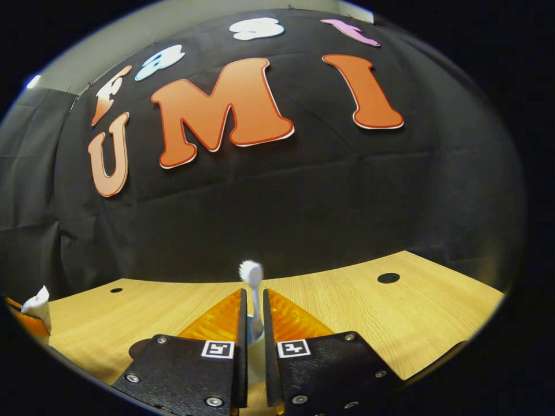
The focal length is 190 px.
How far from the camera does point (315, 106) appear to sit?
382 mm

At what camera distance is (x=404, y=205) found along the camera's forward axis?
0.43 meters

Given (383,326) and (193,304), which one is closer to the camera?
(383,326)

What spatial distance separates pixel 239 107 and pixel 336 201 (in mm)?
357

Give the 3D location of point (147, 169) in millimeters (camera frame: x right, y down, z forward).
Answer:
(-374, -136, 433)

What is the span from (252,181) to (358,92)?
0.40 m

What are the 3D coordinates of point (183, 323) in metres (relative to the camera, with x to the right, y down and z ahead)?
(-0.189, 0.284, 0.282)

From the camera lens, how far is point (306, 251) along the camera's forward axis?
0.47 m

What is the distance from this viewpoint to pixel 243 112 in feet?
1.28

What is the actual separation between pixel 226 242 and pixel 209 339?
1.398 feet

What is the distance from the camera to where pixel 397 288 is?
0.30 m

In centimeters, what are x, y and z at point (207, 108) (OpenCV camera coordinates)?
(-16.8, -29.5, 38.9)

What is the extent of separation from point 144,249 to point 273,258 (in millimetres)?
438

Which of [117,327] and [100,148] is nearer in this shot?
[117,327]

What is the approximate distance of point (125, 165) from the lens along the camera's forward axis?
43.0 cm

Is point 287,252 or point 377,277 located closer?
point 377,277

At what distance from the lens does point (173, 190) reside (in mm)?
445

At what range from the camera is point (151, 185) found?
1.458ft

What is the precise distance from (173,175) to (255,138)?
9.72 inches

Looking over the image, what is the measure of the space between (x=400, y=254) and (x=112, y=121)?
3.628ft

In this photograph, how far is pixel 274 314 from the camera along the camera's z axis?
0.10 metres
